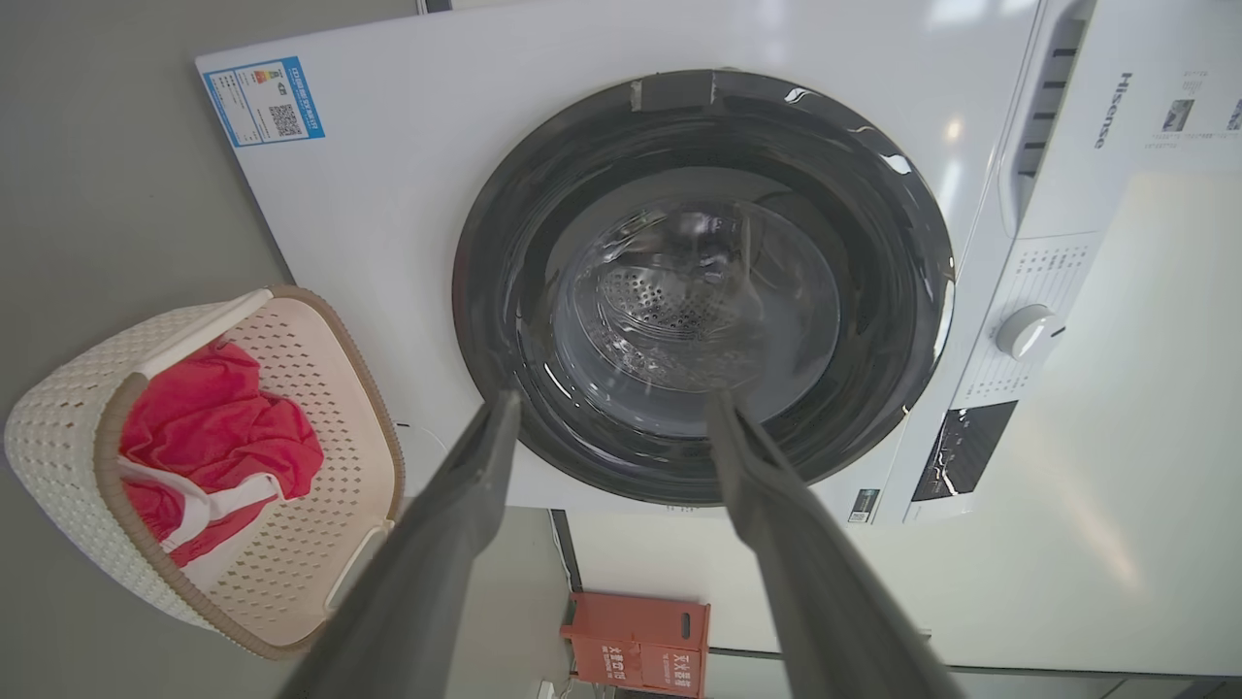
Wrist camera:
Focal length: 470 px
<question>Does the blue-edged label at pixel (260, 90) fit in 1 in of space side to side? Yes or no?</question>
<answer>No.</answer>
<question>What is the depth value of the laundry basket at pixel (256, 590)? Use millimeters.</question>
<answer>441 mm.</answer>
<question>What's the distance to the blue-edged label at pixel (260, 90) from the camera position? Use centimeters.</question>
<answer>42.4 cm.</answer>
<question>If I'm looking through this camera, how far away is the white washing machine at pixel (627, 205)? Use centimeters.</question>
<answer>43.1 cm.</answer>
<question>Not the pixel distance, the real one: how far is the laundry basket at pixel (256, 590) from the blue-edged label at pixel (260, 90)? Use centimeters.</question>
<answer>47.5 cm.</answer>
